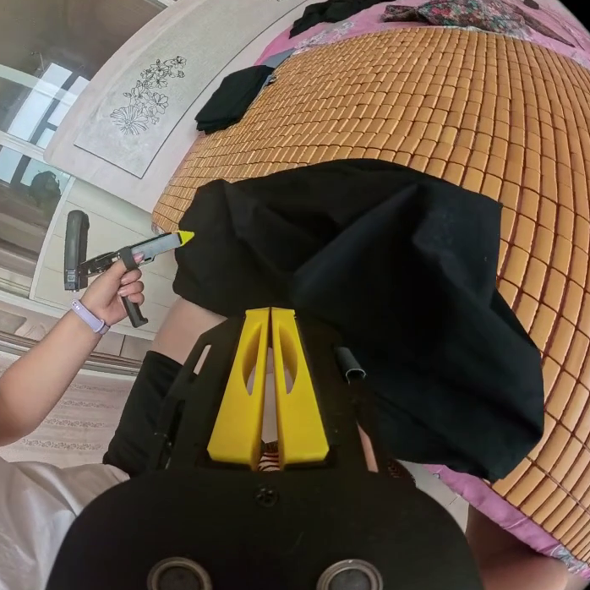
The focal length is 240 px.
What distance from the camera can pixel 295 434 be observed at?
61mm

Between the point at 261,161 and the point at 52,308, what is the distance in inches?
46.02

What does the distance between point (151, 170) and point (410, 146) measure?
91.7 centimetres

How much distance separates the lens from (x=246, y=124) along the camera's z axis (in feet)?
1.888

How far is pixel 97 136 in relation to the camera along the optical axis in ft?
1.870

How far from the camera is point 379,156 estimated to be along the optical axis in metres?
0.294

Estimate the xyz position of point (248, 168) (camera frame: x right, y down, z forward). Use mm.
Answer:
(-97, -280, 476)

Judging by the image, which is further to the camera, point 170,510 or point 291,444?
point 291,444

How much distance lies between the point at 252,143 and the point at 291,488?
632mm

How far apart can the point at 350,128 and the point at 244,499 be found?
453 millimetres

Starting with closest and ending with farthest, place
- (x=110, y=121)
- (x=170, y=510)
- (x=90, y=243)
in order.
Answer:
(x=170, y=510)
(x=110, y=121)
(x=90, y=243)

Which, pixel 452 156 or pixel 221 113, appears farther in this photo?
pixel 221 113

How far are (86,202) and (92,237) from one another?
0.556ft

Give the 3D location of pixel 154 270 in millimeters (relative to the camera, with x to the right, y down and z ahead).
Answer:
(-738, -140, 1107)

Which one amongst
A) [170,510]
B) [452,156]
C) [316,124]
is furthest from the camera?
[316,124]

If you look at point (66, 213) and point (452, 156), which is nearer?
point (452, 156)

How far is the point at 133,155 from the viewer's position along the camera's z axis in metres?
0.690

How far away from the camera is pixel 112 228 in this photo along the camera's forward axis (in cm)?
86.3

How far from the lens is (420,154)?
261 mm

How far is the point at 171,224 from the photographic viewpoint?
2.094 ft

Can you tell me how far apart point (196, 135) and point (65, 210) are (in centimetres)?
66.4

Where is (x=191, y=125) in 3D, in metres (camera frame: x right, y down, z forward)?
(-0.398, -0.703, 0.770)

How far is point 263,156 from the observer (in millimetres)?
455
